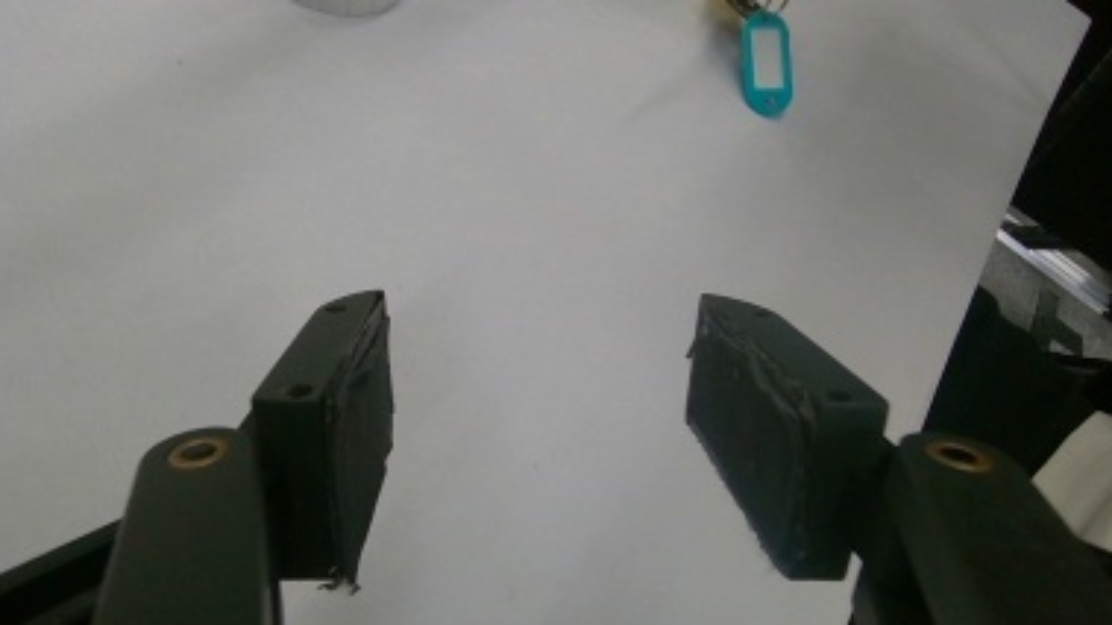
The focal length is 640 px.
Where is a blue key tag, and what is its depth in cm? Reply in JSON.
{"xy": [767, 36], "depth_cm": 29.9}
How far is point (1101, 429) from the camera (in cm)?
32.1
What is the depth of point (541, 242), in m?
0.218
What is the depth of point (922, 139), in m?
0.324
